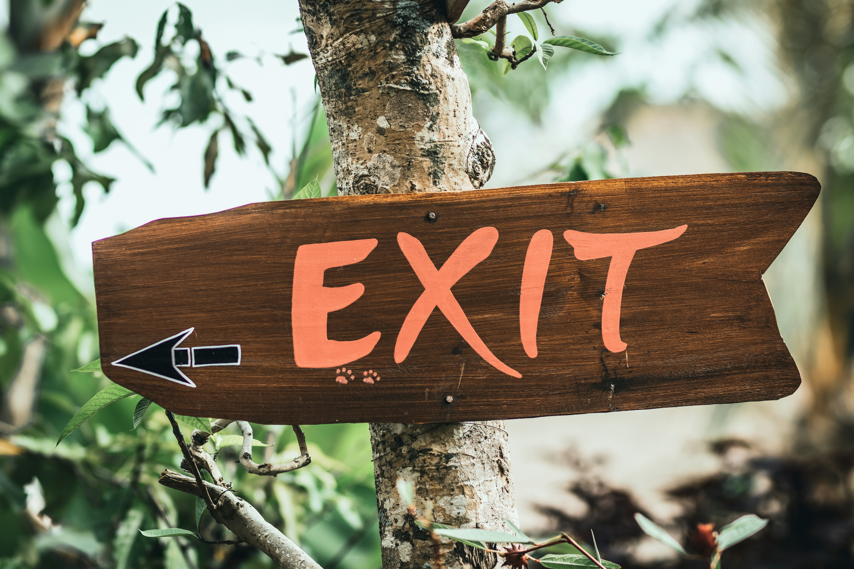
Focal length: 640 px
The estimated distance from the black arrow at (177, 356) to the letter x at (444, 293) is 0.223 meters.
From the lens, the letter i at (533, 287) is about 0.530 meters away.
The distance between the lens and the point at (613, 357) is 0.532 meters.
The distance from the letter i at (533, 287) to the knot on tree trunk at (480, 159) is 0.123 meters.
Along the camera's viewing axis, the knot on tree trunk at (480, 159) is 0.561 meters out.
